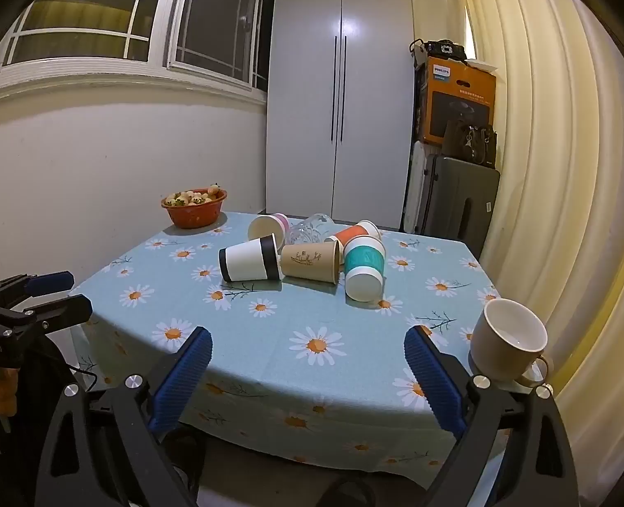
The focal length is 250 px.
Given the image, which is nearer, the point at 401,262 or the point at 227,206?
the point at 401,262

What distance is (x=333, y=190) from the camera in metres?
1.734

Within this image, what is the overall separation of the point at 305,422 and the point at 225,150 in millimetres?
1360

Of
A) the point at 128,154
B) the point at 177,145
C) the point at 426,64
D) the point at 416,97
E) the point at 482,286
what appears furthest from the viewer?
the point at 416,97

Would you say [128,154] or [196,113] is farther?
[196,113]

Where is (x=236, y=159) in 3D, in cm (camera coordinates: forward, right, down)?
(140.3, -44.9, -57.2)

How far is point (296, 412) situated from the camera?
236 mm

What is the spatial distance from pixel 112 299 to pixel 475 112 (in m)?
1.698

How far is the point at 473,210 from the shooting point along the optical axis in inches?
42.69

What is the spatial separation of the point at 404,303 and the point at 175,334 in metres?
0.332

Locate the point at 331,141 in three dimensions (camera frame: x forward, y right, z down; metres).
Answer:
(1.590, 0.136, -0.761)

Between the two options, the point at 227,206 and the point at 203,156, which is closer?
the point at 203,156

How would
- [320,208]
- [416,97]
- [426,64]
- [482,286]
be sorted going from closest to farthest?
[482,286] → [426,64] → [416,97] → [320,208]

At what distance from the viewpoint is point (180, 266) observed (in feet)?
1.415

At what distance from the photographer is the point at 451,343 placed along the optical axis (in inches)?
11.19

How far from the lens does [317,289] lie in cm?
39.3

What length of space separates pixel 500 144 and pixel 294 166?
1353 millimetres

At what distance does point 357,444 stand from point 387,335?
153 mm

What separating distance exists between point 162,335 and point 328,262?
0.256 meters

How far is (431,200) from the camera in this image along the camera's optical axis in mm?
1203

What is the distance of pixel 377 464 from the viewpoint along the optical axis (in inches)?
10.78

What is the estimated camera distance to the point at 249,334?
0.966ft

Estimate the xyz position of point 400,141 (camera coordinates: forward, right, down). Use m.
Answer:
(1.487, 0.589, -0.741)
